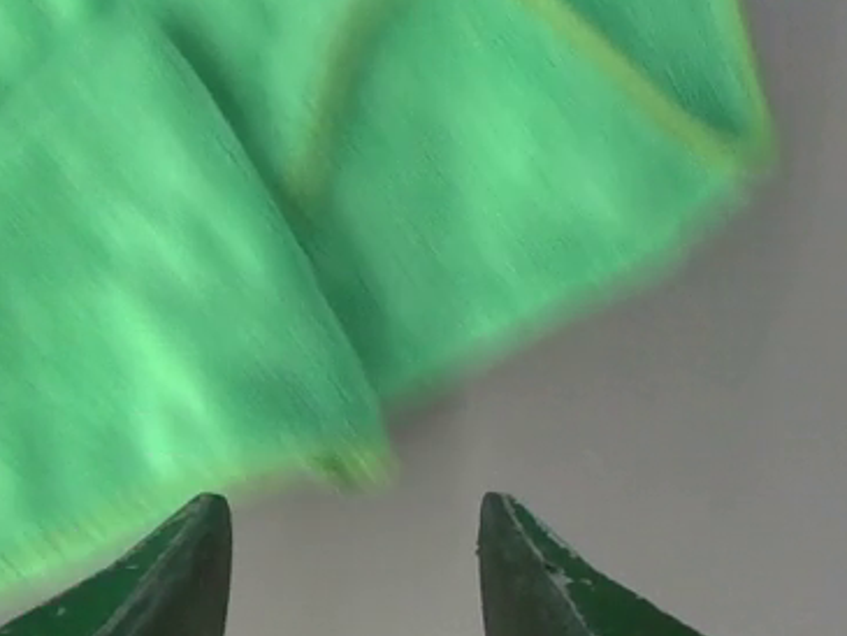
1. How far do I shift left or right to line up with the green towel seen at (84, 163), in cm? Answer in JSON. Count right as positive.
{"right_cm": -6.0}
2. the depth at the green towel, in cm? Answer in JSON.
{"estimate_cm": 20.1}
